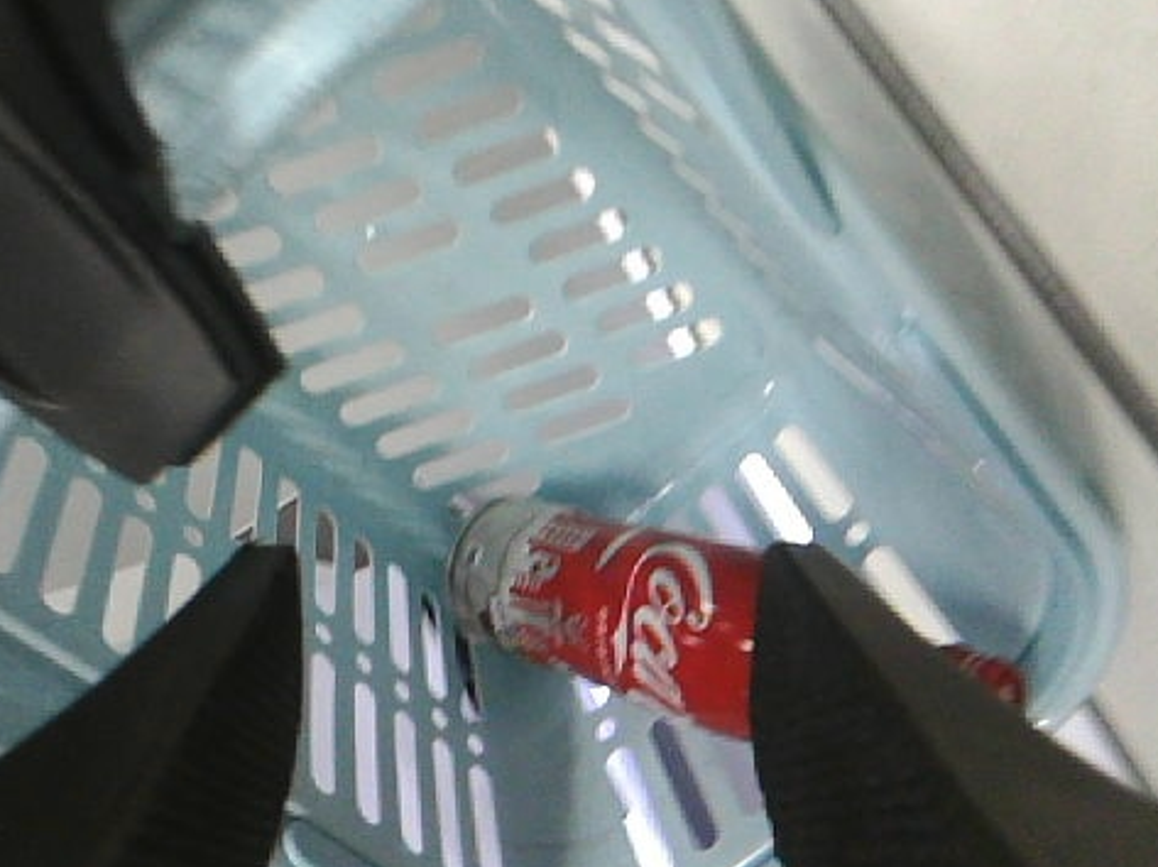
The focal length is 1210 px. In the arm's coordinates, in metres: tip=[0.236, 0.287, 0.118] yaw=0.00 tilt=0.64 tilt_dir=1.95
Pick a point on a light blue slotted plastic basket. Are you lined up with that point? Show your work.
Light blue slotted plastic basket: pixel (554, 253)
Going straight down, the gripper lands at: (724, 624)
Gap right in the picture ≈ -0.063 m
Gap up in the picture ≈ 0.121 m
Picture right, in the arm's axes = (cos(yaw), sin(yaw)) = (cos(0.00), sin(0.00)) = (1.000, 0.000)
Picture up, in the arm's axes = (-sin(yaw), cos(yaw)) = (0.000, 1.000)
Move = gap right × picture right + gap up × picture up = -0.063 × (1.000, 0.000) + 0.121 × (0.000, 1.000) = (-0.063, 0.121) m
Target = tip + move = (0.236, 0.287) + (-0.063, 0.121) = (0.173, 0.408) m
Length of the move = √((-0.063)² + 0.121²) = 0.136 m
Lined up (within 0.02 m)? 0.136 ≥ 0.02, so no
